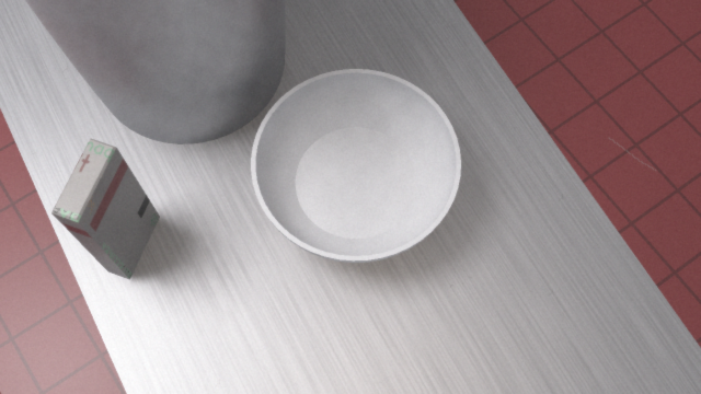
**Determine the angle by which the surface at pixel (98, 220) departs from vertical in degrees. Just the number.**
0

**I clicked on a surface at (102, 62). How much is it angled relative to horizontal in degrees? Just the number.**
87

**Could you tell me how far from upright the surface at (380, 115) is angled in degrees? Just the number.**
47

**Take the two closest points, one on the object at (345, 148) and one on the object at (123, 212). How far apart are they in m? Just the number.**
0.043

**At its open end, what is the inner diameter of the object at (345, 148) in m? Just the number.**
0.082

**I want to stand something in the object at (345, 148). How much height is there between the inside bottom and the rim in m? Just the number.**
0.022

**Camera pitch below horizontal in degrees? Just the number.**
68

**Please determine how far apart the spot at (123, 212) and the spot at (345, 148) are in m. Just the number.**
0.100

